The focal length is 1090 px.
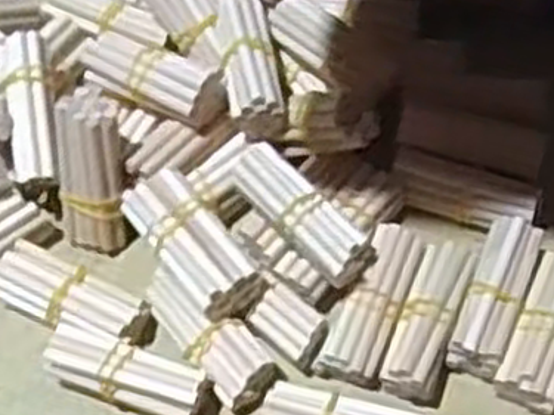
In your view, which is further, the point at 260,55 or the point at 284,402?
the point at 260,55

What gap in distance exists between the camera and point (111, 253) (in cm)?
41.9

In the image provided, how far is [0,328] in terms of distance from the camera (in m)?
0.409

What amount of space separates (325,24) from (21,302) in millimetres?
154

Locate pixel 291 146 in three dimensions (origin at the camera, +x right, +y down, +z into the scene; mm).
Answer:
(6, -23, 414)

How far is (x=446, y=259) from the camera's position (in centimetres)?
38.6

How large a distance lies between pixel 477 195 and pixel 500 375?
0.071 metres

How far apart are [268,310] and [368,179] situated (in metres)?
0.065

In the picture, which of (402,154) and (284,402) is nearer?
(284,402)

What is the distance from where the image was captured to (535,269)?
0.386 metres

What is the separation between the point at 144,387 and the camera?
0.367m

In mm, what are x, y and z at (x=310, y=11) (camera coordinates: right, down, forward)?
(13, -77, 430)

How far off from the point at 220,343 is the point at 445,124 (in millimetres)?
120

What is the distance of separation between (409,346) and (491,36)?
0.136m

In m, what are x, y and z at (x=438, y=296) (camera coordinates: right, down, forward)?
(0.056, 0.031, 0.376)

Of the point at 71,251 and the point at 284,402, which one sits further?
the point at 71,251

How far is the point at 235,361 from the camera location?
37.4 cm

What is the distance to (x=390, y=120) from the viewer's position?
0.411 meters

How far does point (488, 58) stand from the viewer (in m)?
0.425

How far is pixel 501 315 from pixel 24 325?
0.174 metres

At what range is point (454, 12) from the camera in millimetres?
440
